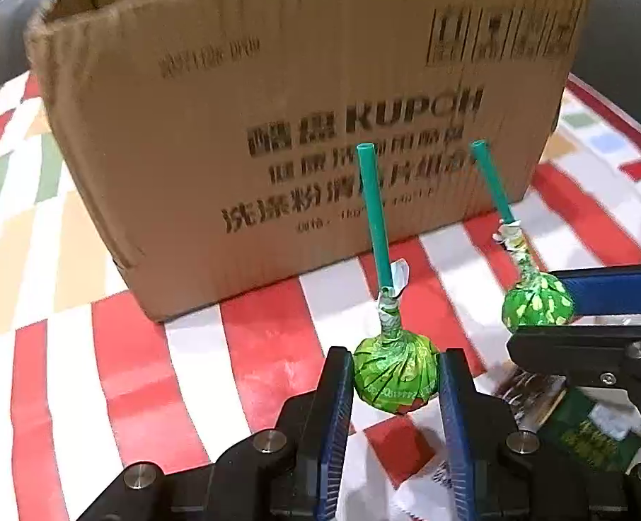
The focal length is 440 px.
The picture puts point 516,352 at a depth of 131 mm.
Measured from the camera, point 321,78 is 141 mm away.
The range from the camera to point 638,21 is 490 mm.
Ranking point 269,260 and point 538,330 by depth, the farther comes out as point 269,260.
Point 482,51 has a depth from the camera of 152 mm.
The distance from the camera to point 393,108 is 162 mm.
